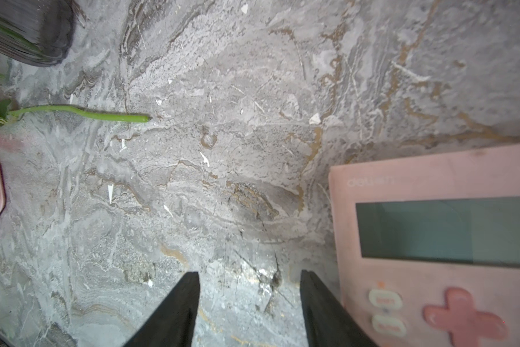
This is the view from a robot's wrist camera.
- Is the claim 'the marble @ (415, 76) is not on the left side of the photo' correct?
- yes
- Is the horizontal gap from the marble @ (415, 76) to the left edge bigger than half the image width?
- yes
